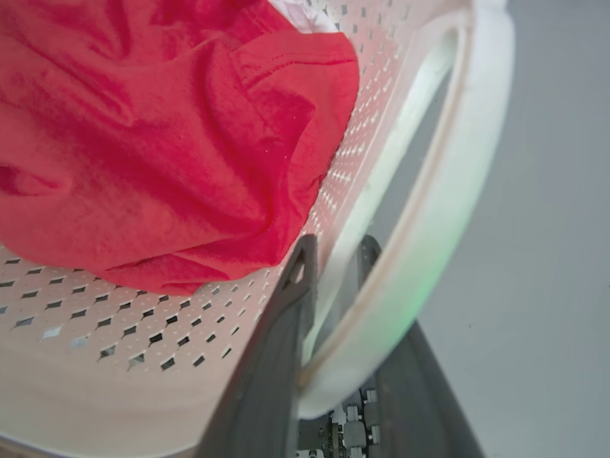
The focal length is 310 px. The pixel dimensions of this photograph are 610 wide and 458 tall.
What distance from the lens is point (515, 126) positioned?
37.1cm

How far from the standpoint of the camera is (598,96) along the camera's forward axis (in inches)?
14.47

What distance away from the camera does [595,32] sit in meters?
0.357

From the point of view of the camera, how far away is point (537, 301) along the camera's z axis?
0.346m

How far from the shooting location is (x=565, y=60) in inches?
14.41

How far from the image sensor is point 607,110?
36.9cm

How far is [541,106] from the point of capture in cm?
37.3

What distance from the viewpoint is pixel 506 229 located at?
1.121ft

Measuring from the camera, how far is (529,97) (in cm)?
37.3
